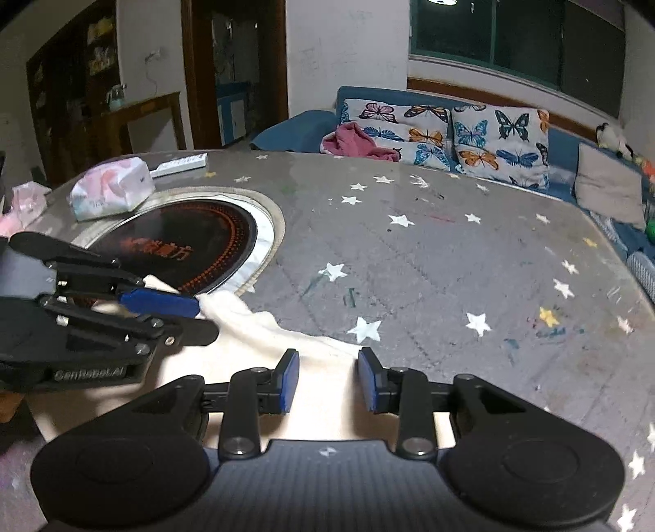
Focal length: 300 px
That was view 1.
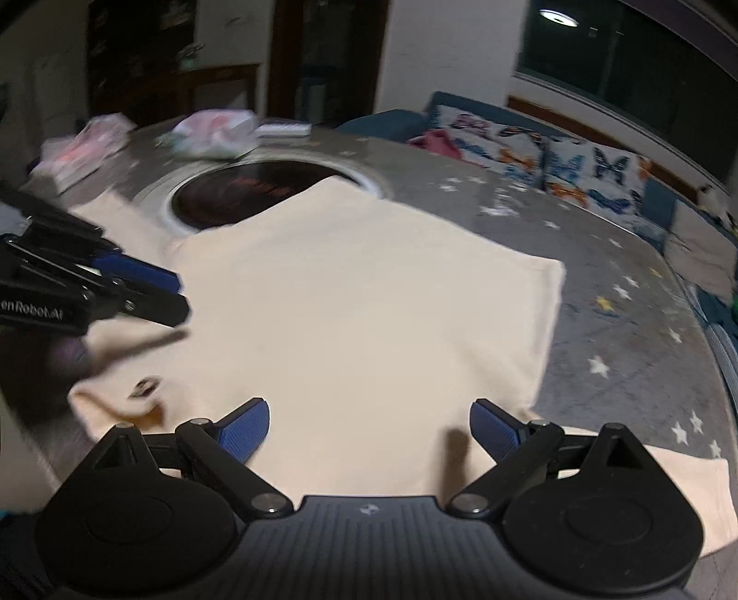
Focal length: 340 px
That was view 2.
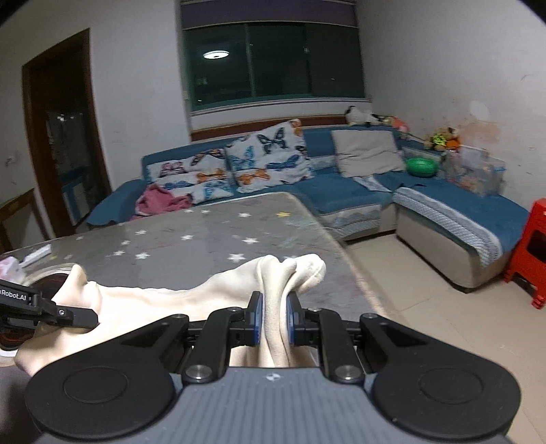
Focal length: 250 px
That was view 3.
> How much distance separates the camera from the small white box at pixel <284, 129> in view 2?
About 54.8 cm.
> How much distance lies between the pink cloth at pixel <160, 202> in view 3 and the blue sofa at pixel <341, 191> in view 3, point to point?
~114.8 cm
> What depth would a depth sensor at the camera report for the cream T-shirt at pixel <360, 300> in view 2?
Looks like 23.6 cm.
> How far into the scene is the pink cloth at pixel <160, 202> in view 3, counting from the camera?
Estimated at 146.1 cm.
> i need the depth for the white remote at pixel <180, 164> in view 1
47.3 cm, roughly.
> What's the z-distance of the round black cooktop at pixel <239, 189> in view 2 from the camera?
Somewhere near 37.2 cm.
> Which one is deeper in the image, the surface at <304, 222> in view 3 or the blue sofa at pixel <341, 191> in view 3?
The blue sofa at pixel <341, 191> in view 3 is more distant.
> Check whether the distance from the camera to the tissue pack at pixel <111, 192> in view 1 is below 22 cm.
No
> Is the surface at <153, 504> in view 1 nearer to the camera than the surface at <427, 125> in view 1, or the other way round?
the surface at <153, 504> in view 1
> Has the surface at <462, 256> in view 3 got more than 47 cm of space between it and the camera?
Yes
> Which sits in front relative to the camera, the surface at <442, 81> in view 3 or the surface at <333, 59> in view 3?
It's the surface at <442, 81> in view 3.
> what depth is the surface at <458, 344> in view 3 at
About 81.3 cm.
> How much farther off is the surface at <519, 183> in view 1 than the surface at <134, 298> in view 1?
Close to 120.3 cm.
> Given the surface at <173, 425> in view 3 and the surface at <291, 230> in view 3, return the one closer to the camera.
The surface at <173, 425> in view 3 is closer to the camera.
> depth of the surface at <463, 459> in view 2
Somewhere near 15.5 cm.
